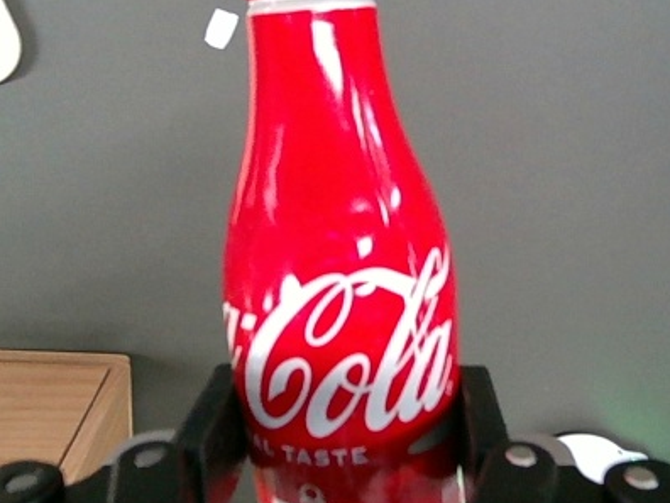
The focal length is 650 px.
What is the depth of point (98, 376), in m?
0.56
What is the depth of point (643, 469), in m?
0.10
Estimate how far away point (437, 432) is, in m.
0.13
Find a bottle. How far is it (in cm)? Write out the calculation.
Pixel: (337, 265)
Endpoints: (228, 241), (446, 233)
Size in the image = sqrt((446 - 228)^2 + (241 - 233)^2) = 218 px
Real size ≈ 4.3 cm
Depth = focal length * real size / size in the image = 650 * 4.3 / 218 = 12.8 cm
